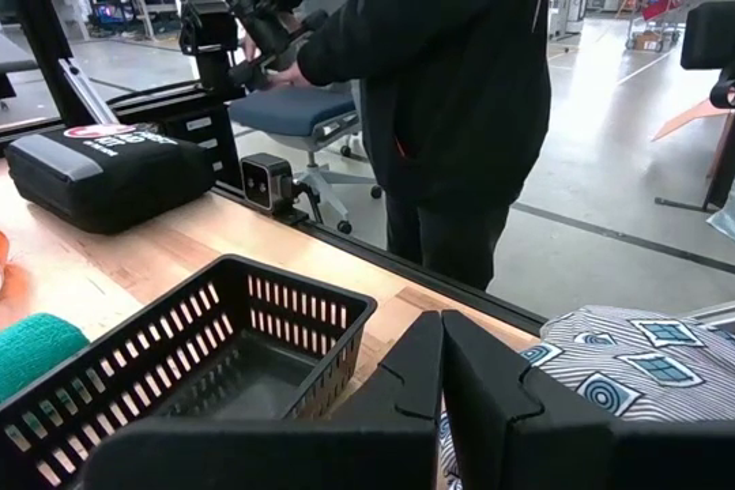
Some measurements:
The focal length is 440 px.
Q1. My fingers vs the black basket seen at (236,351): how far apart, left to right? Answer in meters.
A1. Left: 0.114 m

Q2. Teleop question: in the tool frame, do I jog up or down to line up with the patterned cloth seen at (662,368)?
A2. Down

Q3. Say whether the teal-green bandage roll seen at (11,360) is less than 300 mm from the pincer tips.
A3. Yes

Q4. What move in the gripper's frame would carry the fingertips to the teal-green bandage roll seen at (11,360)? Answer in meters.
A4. Left: 0.209 m, down: 0.073 m, forward: 0.092 m

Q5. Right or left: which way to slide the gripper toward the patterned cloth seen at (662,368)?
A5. Right

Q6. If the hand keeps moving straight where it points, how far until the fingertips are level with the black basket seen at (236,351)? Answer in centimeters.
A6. 14.0 cm

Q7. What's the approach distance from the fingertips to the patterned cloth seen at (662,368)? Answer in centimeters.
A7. 5.3 cm

